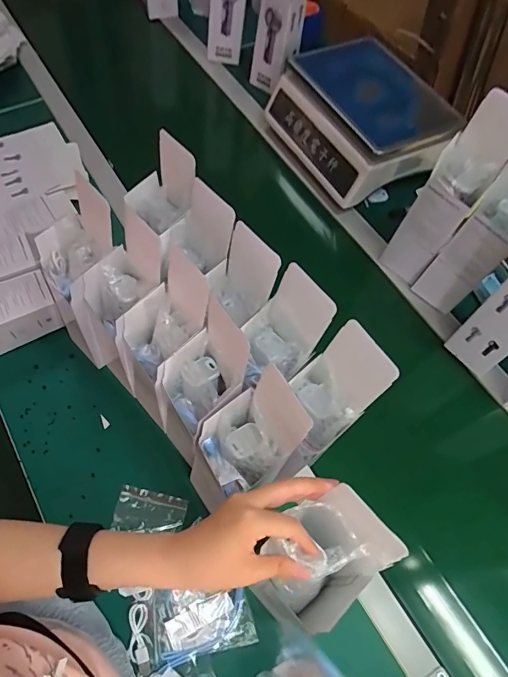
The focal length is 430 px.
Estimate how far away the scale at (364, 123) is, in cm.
78.8
